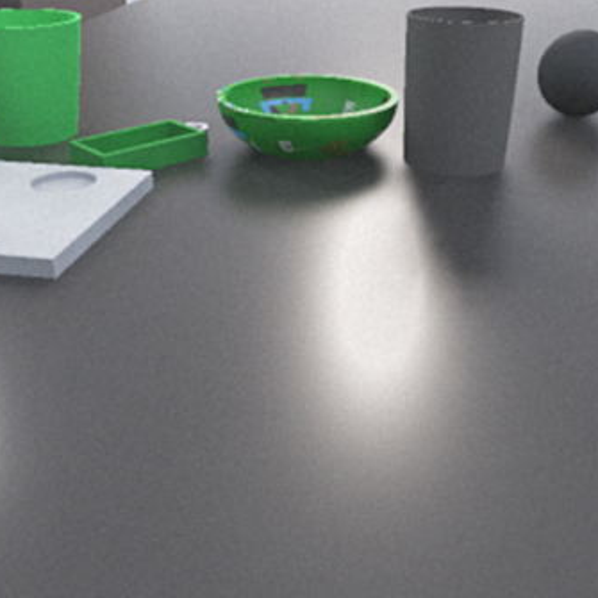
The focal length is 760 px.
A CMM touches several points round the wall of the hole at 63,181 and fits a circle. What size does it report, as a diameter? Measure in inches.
~1.4 inches
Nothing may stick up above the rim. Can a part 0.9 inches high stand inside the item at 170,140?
no
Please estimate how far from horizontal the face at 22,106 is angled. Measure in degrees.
~81 degrees
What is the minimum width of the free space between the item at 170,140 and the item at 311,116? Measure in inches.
~0.5 inches
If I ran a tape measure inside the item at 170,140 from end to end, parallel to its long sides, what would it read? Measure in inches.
~2.7 inches
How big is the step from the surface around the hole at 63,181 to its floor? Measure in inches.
~0.2 inches
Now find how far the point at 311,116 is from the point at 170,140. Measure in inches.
~3.7 inches
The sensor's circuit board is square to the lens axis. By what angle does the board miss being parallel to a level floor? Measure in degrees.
~61 degrees
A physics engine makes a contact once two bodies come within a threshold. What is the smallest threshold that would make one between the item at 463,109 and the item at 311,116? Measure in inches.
~0.2 inches
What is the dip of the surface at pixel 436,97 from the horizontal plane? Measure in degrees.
~89 degrees
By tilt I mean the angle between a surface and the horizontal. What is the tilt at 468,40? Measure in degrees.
~90 degrees
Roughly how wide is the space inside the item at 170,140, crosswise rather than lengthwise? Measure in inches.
~1.4 inches
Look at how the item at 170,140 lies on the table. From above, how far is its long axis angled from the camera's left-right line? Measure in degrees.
~43 degrees
